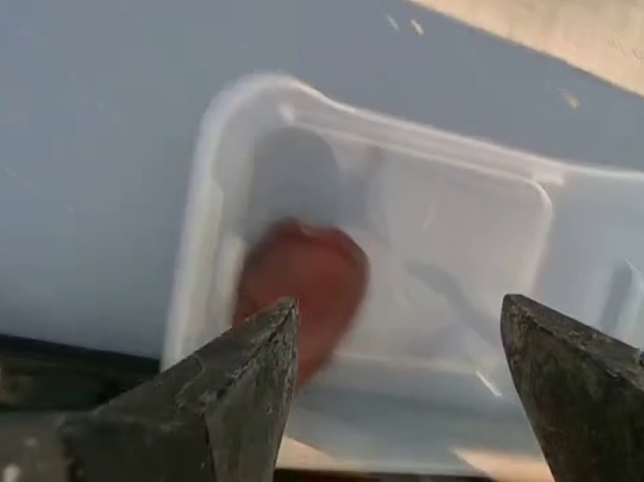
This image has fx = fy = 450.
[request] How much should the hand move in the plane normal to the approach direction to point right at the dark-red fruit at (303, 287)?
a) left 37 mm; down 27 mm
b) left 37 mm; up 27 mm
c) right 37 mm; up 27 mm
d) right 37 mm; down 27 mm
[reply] a)
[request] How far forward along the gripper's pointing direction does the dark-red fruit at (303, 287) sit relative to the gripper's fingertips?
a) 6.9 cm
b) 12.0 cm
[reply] a)
